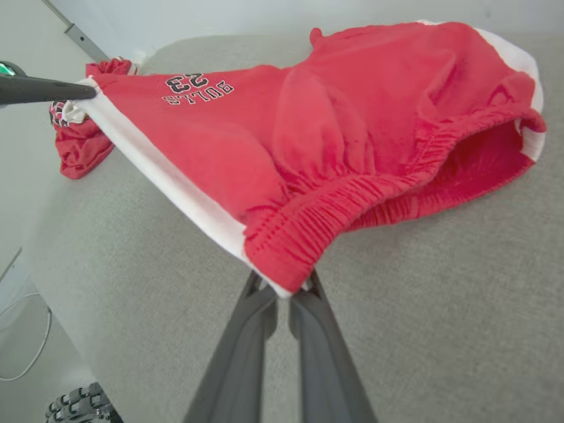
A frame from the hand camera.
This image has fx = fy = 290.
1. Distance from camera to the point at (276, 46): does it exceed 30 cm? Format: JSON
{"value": true}
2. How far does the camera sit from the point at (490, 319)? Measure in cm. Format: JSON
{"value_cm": 14.6}
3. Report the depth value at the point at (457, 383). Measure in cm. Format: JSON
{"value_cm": 13.9}
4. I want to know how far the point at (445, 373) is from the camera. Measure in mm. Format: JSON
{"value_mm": 143}
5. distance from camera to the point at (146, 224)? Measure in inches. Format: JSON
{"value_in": 12.7}
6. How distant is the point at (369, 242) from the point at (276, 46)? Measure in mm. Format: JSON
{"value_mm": 309}
